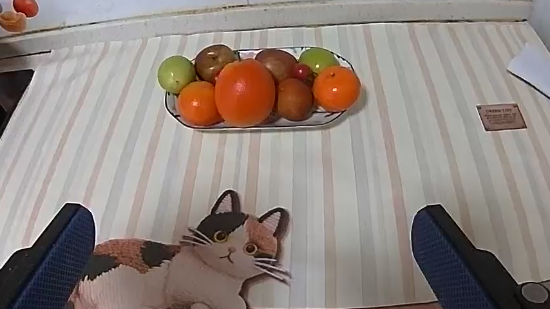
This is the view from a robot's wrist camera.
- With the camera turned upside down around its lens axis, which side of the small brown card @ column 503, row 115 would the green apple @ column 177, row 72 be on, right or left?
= right
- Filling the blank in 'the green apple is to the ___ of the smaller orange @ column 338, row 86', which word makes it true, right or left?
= left
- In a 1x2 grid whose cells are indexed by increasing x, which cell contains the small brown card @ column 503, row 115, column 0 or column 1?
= column 1
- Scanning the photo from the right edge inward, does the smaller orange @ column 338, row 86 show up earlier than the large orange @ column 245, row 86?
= yes
